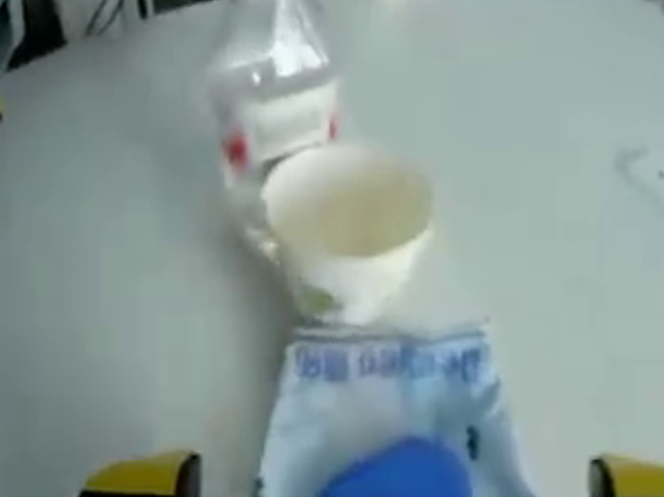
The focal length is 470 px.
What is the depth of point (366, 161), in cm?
21.3
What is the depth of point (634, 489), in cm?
9.1
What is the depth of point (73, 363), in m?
0.210
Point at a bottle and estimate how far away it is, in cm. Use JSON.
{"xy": [271, 71], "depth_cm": 17.2}
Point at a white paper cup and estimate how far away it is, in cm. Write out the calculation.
Location: (346, 205)
Edge pixels: (279, 250), (430, 213)
Apparent size = √((430 - 279)² + (250 - 213)²) = 155 px
True size ≈ 6.3 cm
Depth = focal length × true size / apparent size = 470 × 6.3 / 155 = 19.1 cm
